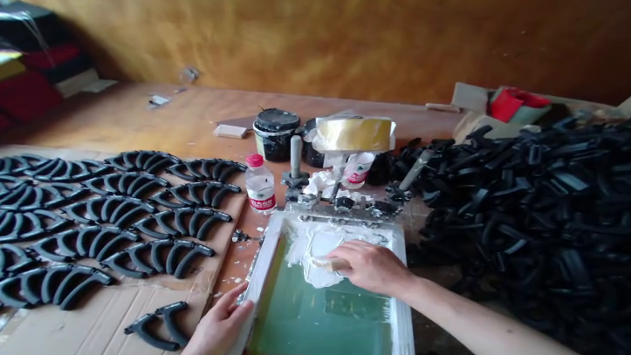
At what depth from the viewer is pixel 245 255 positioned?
22.55 inches

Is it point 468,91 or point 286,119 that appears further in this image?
point 468,91

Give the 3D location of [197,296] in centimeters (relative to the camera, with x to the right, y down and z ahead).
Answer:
(-23.1, 30.9, 46.9)

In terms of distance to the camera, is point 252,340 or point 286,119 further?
point 286,119

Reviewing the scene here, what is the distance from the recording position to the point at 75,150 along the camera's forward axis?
33.39 inches

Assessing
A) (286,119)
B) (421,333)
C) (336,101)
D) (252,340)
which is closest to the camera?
(252,340)

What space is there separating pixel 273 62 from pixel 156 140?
588 mm

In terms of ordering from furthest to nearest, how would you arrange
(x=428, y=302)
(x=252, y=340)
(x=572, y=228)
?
(x=572, y=228) → (x=252, y=340) → (x=428, y=302)

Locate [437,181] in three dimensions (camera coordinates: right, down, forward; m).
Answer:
(0.310, 0.022, 0.733)

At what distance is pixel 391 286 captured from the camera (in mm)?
322

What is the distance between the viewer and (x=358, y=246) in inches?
14.52

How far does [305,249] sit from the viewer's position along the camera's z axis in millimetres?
472

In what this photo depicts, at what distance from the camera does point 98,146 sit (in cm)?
88.5

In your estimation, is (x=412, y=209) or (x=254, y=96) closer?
(x=412, y=209)

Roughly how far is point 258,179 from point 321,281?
0.30 m

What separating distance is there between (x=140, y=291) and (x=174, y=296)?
0.236 feet

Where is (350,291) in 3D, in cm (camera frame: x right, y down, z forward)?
(5.8, 24.8, 40.9)

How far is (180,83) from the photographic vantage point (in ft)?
4.15

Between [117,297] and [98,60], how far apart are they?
133.3 centimetres

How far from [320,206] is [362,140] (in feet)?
0.60

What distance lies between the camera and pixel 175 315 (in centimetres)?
42.9

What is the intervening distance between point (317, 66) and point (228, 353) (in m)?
1.21

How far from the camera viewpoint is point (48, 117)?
106.6cm
